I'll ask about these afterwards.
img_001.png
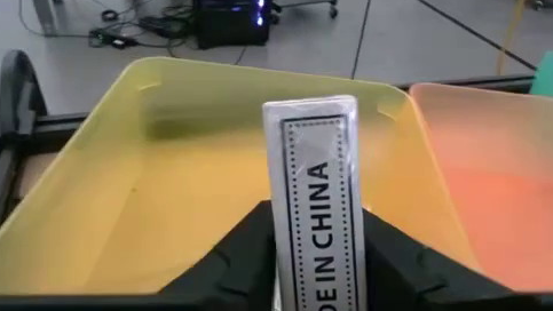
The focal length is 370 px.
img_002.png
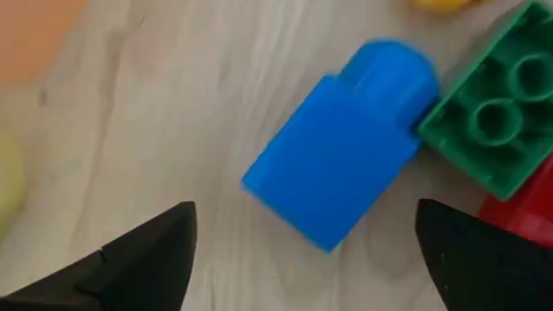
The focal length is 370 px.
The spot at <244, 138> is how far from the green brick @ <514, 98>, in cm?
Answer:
8.7 cm
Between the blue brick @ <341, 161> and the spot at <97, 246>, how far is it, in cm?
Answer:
10.3 cm
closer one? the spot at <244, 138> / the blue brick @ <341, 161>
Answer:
the blue brick @ <341, 161>
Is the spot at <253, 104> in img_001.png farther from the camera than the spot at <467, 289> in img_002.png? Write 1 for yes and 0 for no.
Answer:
1
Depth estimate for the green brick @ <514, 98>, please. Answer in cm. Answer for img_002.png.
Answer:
10.4 cm
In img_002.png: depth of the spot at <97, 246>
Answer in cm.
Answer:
14.5 cm
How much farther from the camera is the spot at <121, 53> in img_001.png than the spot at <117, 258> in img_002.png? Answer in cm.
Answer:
203.3 cm
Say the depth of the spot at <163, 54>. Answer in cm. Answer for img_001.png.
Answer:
215.8 cm
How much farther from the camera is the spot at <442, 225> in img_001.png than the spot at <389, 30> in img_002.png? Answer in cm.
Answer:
4.8 cm
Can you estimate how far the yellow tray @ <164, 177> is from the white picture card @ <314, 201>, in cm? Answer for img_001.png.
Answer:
19.9 cm
